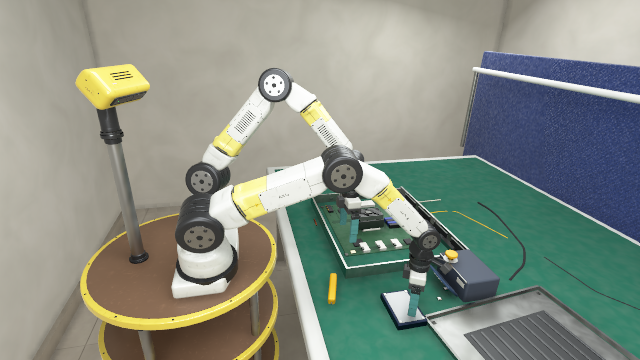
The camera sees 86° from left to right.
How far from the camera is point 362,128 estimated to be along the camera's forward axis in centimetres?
338.6

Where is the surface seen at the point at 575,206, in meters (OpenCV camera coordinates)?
(1.463, 0.152, 1.981)

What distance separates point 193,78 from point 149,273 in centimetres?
222.0

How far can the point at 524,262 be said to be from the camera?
1.401 metres

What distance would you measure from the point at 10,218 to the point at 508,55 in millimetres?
3017

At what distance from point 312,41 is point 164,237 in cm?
229.0

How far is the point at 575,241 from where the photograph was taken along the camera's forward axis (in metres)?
1.561

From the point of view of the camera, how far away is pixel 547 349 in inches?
39.94

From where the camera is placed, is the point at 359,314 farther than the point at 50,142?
No

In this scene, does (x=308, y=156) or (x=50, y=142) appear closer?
(x=50, y=142)

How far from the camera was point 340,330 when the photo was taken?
106.6 cm

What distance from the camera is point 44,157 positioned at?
6.192ft

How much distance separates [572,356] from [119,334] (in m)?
1.360

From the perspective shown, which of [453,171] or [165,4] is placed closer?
[453,171]

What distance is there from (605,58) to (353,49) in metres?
1.836

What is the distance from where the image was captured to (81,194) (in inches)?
90.06

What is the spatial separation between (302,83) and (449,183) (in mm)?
1614

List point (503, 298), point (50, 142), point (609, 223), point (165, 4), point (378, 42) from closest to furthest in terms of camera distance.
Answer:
1. point (503, 298)
2. point (609, 223)
3. point (50, 142)
4. point (165, 4)
5. point (378, 42)

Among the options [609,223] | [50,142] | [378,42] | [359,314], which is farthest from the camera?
[378,42]

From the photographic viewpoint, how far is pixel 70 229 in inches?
83.19

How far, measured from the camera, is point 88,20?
2.548 metres

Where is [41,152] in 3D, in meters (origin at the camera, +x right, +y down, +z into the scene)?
(-1.499, -0.148, 1.862)

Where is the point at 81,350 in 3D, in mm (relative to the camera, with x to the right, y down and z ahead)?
(-1248, 892, 1810)
